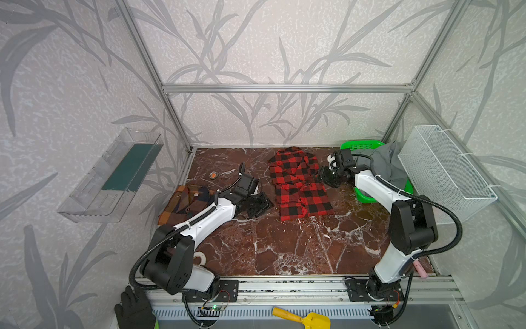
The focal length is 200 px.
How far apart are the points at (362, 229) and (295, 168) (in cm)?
45.7
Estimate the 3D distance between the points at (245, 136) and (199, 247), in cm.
66.2
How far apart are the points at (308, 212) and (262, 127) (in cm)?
55.8
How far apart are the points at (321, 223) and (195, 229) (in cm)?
62.1
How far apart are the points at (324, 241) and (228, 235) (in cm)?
42.7
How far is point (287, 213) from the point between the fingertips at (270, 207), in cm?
10.3
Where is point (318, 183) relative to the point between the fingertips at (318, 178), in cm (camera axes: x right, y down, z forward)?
2.0, 3.3, 9.6
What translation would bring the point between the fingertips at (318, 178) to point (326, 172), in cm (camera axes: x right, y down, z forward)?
1.7, -3.3, -9.8
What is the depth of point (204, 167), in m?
1.150
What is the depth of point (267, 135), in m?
1.227
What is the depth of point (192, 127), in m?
1.175
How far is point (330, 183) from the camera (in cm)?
85.3
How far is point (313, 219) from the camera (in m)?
0.948
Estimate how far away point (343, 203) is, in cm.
100.4
